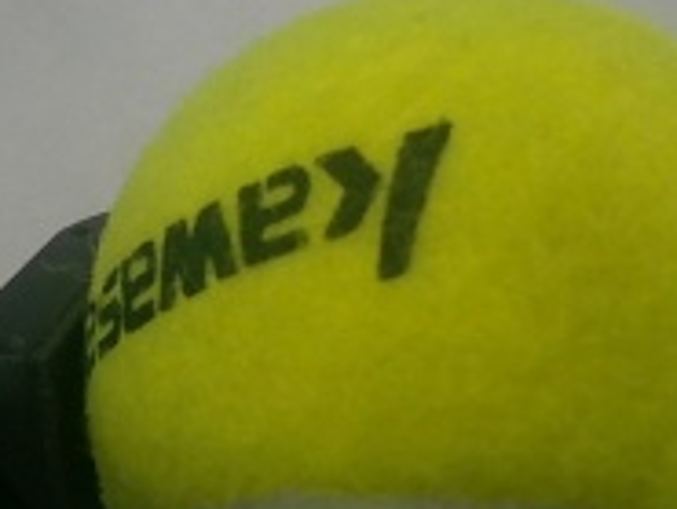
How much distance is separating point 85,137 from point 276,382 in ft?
0.52

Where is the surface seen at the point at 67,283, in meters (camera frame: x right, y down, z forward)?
(-0.029, 0.003, 0.085)

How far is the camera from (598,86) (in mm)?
55

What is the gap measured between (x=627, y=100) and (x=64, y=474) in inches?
2.35

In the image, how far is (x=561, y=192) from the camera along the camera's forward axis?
51 mm

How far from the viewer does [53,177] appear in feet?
0.64

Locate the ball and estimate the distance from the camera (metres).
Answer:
[473, 346], 0.049 metres

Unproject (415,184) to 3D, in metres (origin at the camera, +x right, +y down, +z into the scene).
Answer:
(0.005, -0.005, 0.052)

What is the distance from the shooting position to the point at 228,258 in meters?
0.06

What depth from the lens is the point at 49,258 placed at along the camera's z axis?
0.299ft

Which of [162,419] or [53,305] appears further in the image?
[53,305]

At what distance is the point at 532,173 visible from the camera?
0.05 metres

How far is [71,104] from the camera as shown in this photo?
0.20 m

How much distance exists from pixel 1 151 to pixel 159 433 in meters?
0.17

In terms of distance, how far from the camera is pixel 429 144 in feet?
0.17

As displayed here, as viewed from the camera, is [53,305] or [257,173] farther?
[53,305]

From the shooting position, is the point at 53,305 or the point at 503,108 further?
the point at 53,305

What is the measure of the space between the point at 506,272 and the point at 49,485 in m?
0.05
